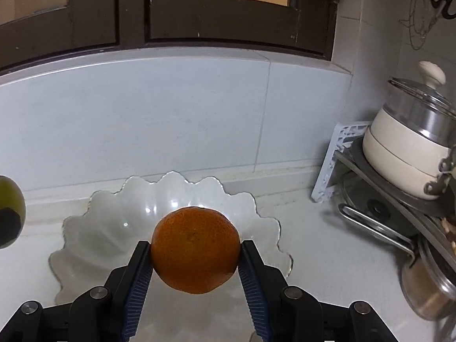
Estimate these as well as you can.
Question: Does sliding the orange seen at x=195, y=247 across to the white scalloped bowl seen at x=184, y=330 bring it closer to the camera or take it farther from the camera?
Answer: Farther.

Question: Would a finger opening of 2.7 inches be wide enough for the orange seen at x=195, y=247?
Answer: Yep.

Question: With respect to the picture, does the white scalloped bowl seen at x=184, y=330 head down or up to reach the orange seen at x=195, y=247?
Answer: Up.

